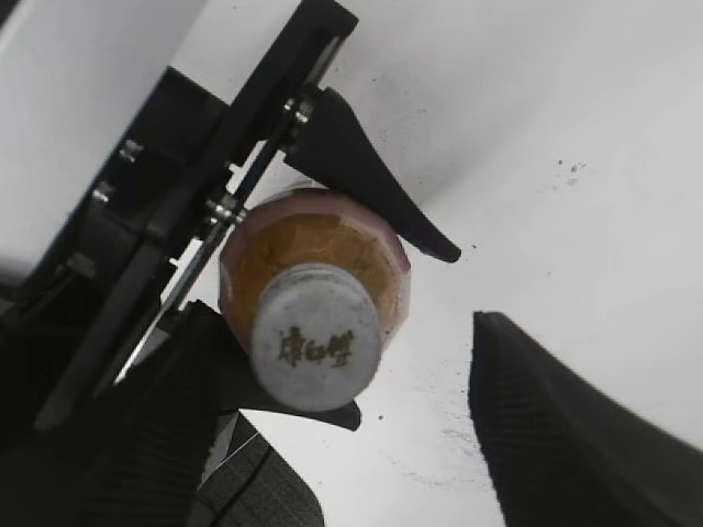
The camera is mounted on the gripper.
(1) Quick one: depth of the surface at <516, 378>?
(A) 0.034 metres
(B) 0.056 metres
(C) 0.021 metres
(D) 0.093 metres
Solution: D
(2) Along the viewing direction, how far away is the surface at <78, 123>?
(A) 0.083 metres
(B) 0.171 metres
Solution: A
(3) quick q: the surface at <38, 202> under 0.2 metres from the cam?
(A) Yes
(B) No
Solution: A
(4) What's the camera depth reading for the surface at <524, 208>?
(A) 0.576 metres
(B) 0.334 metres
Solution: B
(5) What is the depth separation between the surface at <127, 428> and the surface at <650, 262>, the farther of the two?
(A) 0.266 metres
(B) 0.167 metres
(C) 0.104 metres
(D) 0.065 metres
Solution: A
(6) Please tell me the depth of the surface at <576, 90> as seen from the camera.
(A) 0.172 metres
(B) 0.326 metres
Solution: B
